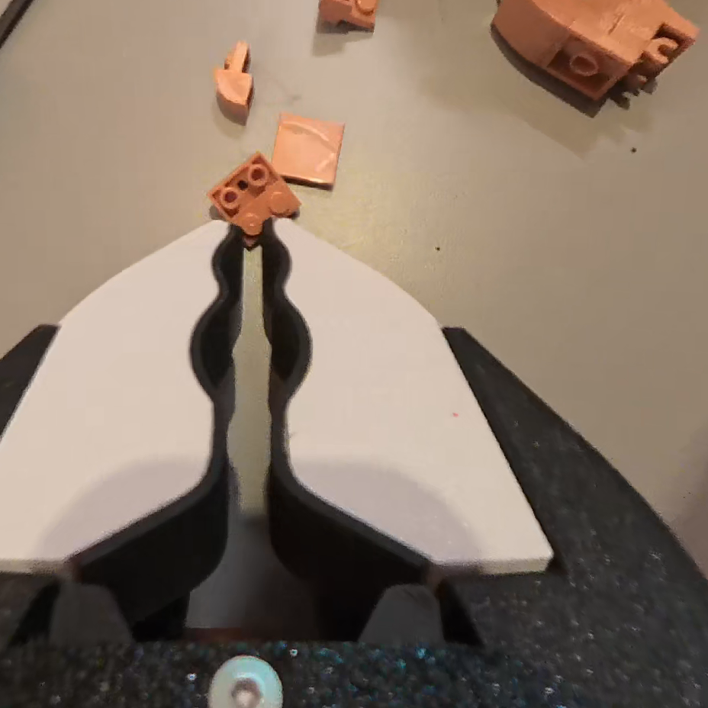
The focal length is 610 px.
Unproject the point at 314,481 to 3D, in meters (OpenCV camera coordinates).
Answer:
(-0.005, 0.014, 0.073)

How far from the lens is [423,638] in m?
0.06

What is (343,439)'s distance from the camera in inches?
3.11

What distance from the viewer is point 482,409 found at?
0.09m

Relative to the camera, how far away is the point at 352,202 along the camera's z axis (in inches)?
5.79

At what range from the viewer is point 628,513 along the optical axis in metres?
0.08

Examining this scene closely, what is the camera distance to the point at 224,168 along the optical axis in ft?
0.47

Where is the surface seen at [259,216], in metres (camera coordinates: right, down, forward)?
(-0.023, -0.033, 0.139)

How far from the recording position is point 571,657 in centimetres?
6.3

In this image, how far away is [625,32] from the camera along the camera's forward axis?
13.8cm

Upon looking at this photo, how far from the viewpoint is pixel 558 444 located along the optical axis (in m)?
0.08
